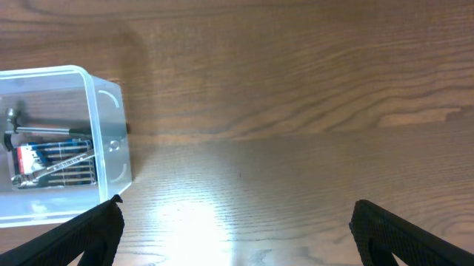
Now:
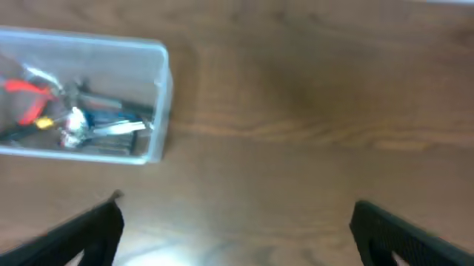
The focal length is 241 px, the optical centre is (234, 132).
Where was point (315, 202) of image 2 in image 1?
[311, 199]
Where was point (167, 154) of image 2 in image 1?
[136, 174]
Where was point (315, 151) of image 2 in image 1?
[307, 143]
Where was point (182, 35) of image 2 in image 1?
[116, 19]
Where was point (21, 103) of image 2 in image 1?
out of view
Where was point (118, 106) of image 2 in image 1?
[66, 133]
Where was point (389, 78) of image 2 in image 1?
[401, 26]
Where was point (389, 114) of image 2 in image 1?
[400, 79]
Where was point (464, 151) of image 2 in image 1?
out of view
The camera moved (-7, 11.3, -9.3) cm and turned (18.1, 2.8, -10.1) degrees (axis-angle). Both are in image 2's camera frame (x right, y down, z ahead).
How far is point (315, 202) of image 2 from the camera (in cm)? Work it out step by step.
In image 1: (311, 199)
Lens distortion: small
Without the rotation = (311, 199) rotated by (-18.1, -2.8, 10.1) degrees = (288, 305)
Shift in y = 305 − 202 = 103 px
Pixels from centre = 305 − 132 = 173 px
Depth = (focal length × move down − pixels from centre × move ahead) / shift = (241 × 11.3 − 173 × (-9.3)) / 103 = (2723.3 − (-1608.9)) / 103 = 4332.2 / 103 = 42.1 cm
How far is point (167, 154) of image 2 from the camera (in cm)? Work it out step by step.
In image 1: (136, 174)
Lens distortion: small
Without the rotation = (136, 174) rotated by (-18.1, -2.8, 10.1) degrees = (97, 239)
Shift in y = 239 − 154 = 85 px
Pixels from centre = 239 − 132 = 107 px
Depth = (focal length × move down − pixels from centre × move ahead) / shift = (241 × 11.3 − 107 × (-9.3)) / 85 = (2723.3 − (-995.1)) / 85 = 3718.4 / 85 = 43.7 cm
